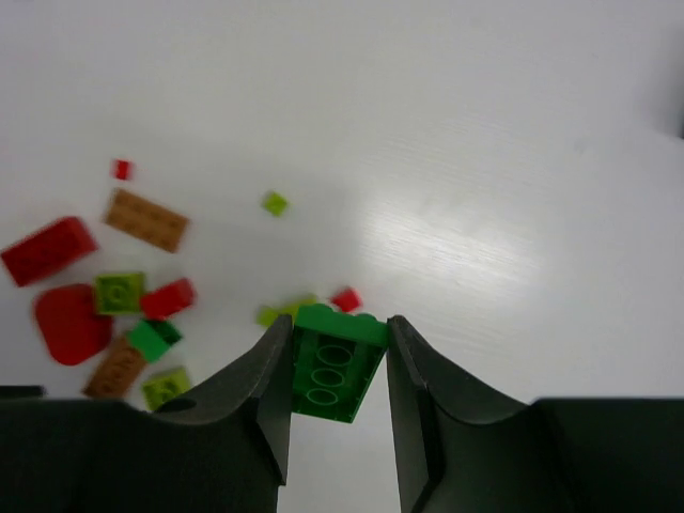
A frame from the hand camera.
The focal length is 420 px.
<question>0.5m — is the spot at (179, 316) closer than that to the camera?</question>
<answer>Yes</answer>
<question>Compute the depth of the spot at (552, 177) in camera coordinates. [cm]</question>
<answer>I'd say 35.0cm.</answer>
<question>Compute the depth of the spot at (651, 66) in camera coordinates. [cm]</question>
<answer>Looks like 34.2cm.</answer>
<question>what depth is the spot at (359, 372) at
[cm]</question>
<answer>The camera is 15.1cm from the spot at (359, 372).</answer>
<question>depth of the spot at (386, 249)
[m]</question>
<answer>About 0.354m from the camera.</answer>
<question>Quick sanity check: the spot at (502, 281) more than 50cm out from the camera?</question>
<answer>No</answer>
